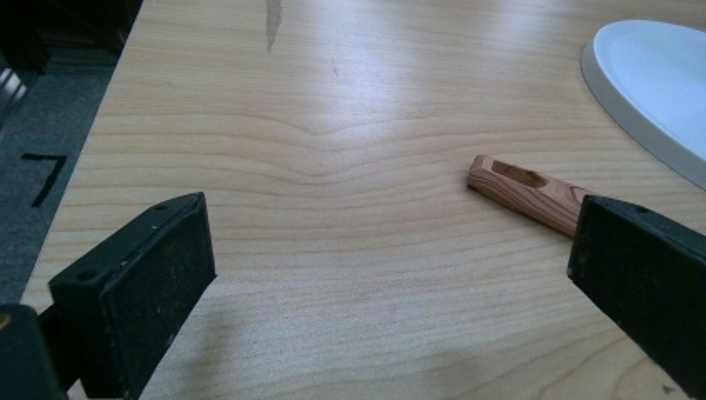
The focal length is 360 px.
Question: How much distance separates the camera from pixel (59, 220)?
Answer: 11.6 cm.

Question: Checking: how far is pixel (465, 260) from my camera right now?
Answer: 13.1 cm.

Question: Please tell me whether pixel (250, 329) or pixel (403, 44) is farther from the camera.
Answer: Pixel (403, 44).

